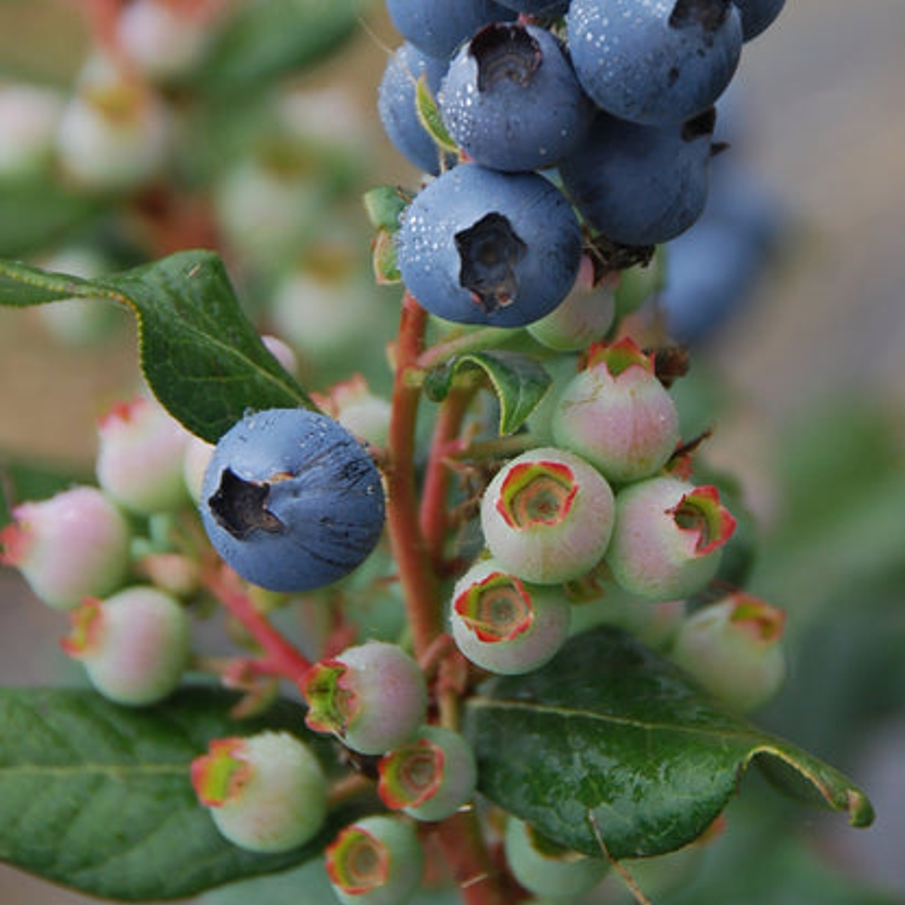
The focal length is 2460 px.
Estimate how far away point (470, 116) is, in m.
0.195
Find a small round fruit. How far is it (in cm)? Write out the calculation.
Position in the image: (292, 499)
Opposite edges: (225, 436), (357, 564)
Apparent size = sqrt((357 - 225)^2 + (564 - 436)^2) = 184 px
True size: about 1.5 cm
Distance from the camera = focal length * true size / apparent size = 2460 * 1.5 / 184 = 20.1 cm
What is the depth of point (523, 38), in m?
0.196
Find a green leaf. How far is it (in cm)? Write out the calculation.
Position in the image: (627, 753)
Opposite edges: (466, 723), (866, 801)
Apparent size = sqrt((866 - 466)^2 + (801 - 723)^2) = 408 px
True size: about 3.7 cm
Distance from the camera = focal length * true size / apparent size = 2460 * 3.7 / 408 = 22.3 cm
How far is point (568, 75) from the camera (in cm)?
19.7
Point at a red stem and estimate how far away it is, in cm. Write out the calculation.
Position in the image: (257, 625)
Opposite edges: (209, 566), (299, 677)
Apparent size = sqrt((299 - 209)^2 + (677 - 566)^2) = 143 px
True size: about 1.4 cm
Distance from the camera = focal length * true size / apparent size = 2460 * 1.4 / 143 = 24.1 cm
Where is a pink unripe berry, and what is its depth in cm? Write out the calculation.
Position in the image: (618, 414)
Opposite edges: (599, 346), (636, 479)
Apparent size = sqrt((636 - 599)^2 + (479 - 346)^2) = 138 px
True size: about 1.2 cm
Distance from the camera = focal length * true size / apparent size = 2460 * 1.2 / 138 = 21.4 cm
